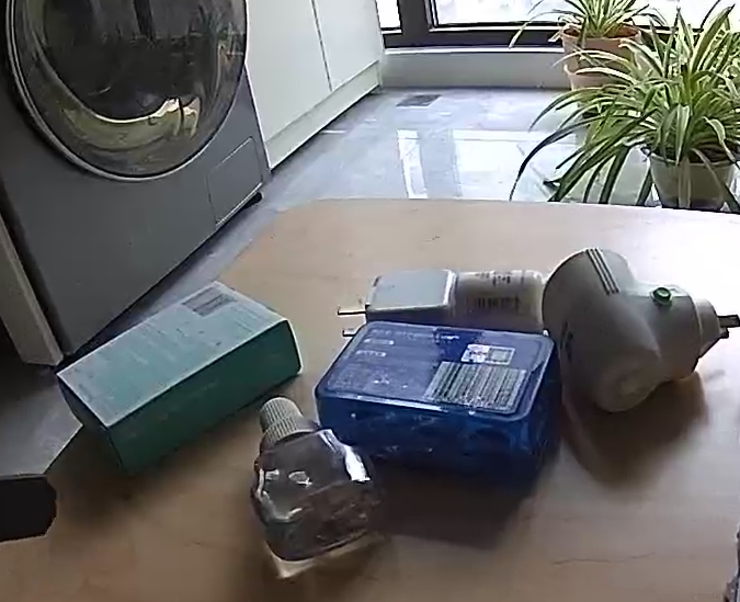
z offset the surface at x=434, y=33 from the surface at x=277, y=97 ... 0.4 m
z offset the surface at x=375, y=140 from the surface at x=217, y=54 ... 0.5 m
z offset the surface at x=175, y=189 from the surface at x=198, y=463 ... 1.0 m
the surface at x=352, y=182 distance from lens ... 1.6 m
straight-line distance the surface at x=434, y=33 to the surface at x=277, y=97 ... 0.6 m
